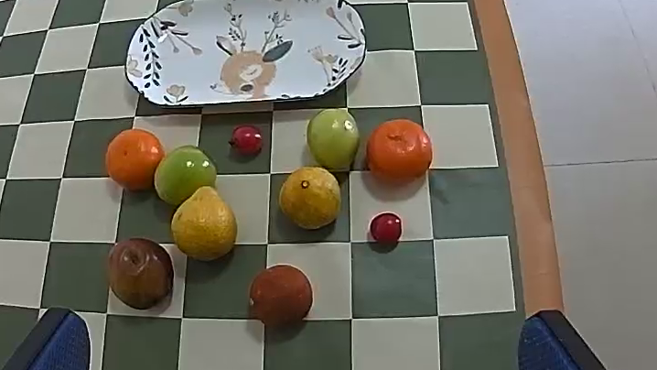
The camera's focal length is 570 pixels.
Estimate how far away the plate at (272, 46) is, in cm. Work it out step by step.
True span ≈ 28.0 cm
Edge pixels: (127, 56), (364, 39)
Apparent span = √((364 − 127)² + (56 − 39)²) = 238 px
Depth = focal length × true span ÷ apparent span = 570 × 28.0 ÷ 238 = 67.1 cm
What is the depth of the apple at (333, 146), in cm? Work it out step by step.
True span ≈ 6.1 cm
Edge pixels: (333, 108), (333, 170)
Apparent span = 170 − 108 = 62 px
Depth = focal length × true span ÷ apparent span = 570 × 6.1 ÷ 62 = 56.1 cm
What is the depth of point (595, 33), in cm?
151.0
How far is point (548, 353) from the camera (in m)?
0.104
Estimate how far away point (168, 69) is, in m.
0.649
